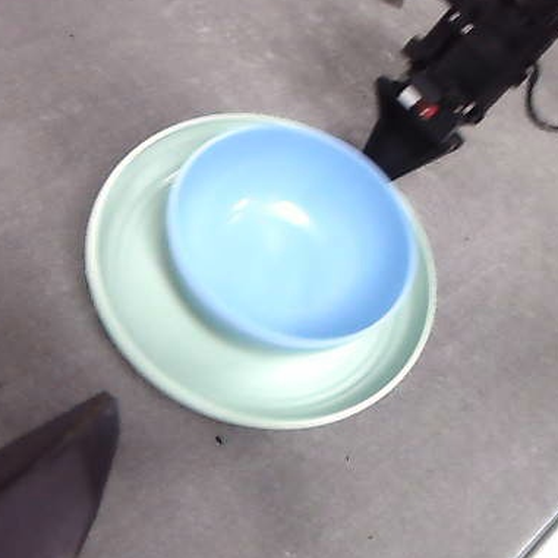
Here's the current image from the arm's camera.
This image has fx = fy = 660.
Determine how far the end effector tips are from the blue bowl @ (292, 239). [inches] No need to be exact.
12 inches
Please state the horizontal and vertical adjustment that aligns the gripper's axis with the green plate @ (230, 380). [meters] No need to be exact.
Left: 0.08 meters and down: 0.13 meters
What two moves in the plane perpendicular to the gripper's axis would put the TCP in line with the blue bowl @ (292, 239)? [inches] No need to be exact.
Left: 2 inches and down: 3 inches
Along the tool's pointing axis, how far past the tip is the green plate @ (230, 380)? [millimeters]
217 millimeters
